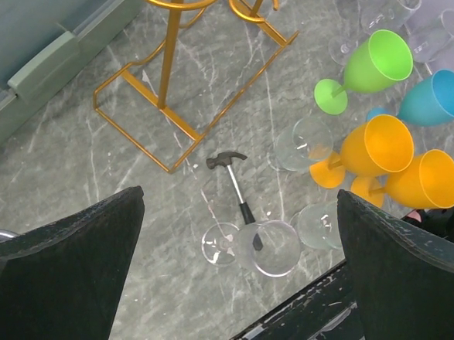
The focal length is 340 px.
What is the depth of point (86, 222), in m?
0.100
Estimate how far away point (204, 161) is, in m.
0.537
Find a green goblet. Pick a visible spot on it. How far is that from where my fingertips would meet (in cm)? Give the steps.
Where the fingertips would meet: at (239, 195), depth ~ 14.9 cm
Green goblet: at (373, 66), depth ~ 48.8 cm
Ahead = object depth - fingertip depth = 48.8 - 14.9 = 33.9 cm
Right of the fingertips ~ 18.2 cm
Down from the fingertips ~ -15.0 cm
Straight-line distance = sqrt(ahead**2 + right**2 + down**2) = sqrt(33.9**2 + 18.2**2 + (-15.0)**2) = 41.3 cm
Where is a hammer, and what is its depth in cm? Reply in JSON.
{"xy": [223, 160], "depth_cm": 53.4}
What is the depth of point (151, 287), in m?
0.468
